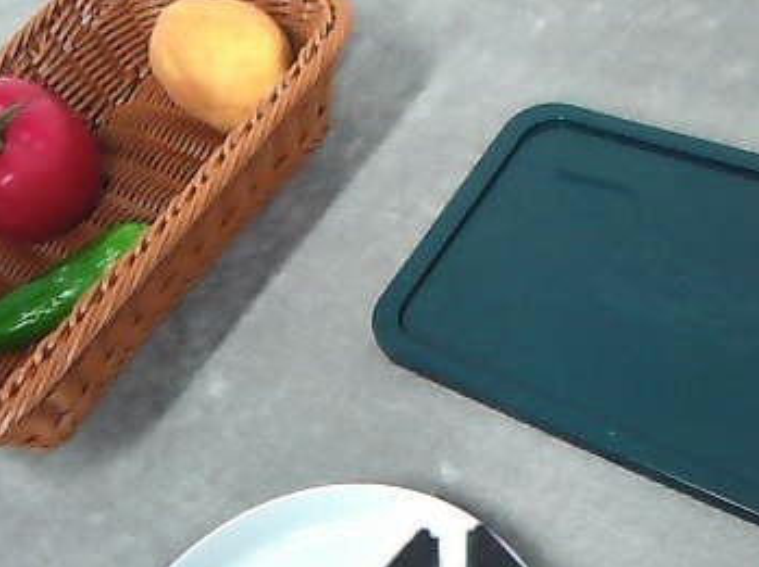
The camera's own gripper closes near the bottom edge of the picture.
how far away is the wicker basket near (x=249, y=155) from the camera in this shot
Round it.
~45 cm
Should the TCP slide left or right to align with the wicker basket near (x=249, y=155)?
Left
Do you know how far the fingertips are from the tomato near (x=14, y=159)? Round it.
~44 cm
